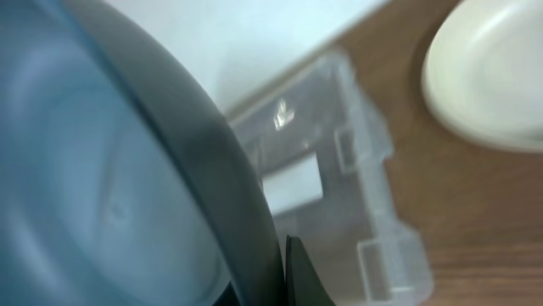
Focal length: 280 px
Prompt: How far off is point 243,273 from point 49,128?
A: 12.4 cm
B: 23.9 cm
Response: A

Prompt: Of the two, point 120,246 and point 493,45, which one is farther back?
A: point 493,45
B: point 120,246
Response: A

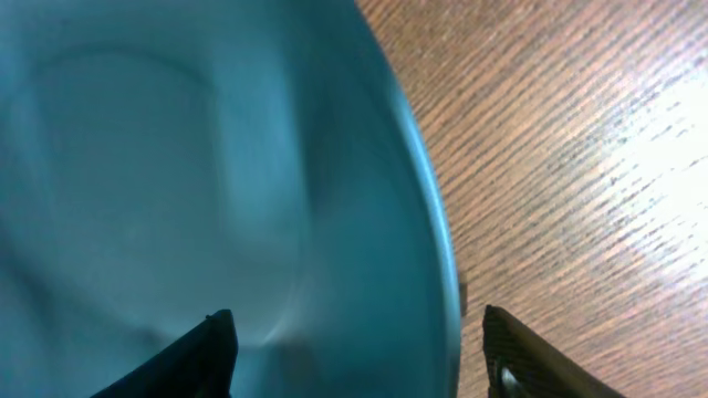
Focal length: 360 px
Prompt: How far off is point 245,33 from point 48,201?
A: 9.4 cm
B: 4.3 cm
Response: A

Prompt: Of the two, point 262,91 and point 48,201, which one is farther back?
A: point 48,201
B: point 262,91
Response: A

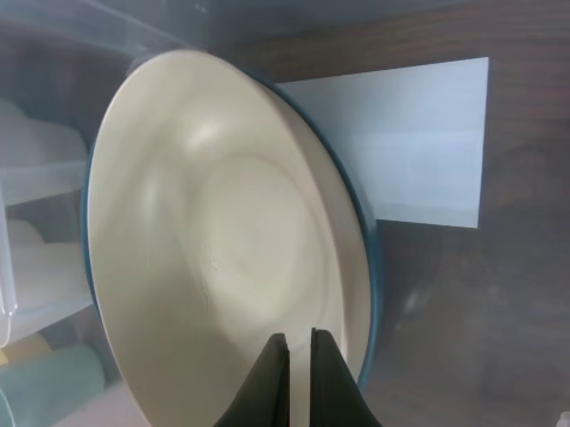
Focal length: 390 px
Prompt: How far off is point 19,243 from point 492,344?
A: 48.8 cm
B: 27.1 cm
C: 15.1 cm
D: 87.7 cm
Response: B

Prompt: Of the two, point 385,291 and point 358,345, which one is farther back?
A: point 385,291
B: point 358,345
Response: A

